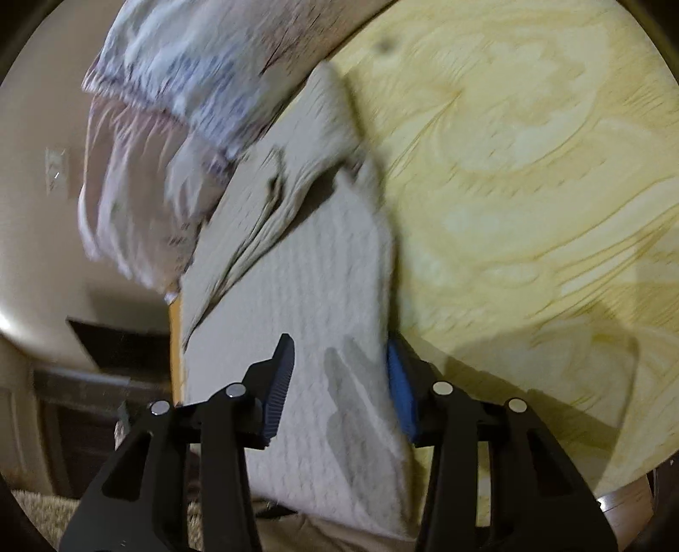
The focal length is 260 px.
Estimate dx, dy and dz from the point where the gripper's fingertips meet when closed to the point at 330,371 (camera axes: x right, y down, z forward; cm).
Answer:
(-0.6, 1.8, 1.4)

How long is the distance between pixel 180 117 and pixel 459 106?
375 mm

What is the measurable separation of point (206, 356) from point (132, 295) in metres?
0.881

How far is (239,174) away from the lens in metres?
0.351

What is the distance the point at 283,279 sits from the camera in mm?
198

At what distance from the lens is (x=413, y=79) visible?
0.141 meters

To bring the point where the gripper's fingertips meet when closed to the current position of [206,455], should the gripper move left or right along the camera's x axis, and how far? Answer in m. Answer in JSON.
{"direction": "left", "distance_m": 0.035}

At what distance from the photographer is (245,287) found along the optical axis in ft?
0.835

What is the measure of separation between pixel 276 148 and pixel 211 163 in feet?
0.599

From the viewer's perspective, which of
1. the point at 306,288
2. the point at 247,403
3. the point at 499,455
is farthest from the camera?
the point at 306,288

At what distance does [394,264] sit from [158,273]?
2.033 ft

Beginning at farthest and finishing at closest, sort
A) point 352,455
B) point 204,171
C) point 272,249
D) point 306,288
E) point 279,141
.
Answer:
1. point 204,171
2. point 279,141
3. point 272,249
4. point 306,288
5. point 352,455

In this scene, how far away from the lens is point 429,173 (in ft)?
0.413

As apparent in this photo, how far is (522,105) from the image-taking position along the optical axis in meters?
0.085

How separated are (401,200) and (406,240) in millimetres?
24

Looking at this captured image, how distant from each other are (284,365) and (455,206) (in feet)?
0.348

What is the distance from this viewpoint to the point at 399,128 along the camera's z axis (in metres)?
0.146

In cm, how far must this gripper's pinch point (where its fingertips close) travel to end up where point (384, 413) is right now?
3.9

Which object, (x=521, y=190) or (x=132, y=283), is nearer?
(x=521, y=190)

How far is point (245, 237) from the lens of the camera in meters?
0.235

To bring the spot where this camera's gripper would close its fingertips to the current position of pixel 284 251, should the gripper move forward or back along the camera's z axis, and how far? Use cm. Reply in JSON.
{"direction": "forward", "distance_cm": 7.4}

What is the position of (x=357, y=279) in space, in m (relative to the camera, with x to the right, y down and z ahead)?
(0.010, 0.001, 0.140)

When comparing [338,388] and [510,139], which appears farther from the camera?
[338,388]

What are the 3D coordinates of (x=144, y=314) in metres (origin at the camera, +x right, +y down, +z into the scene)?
(-0.885, 0.168, 0.928)

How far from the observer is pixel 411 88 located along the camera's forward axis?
141mm

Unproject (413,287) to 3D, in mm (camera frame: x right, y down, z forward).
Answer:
(36, 5, 124)

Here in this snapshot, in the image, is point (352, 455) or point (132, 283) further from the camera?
point (132, 283)
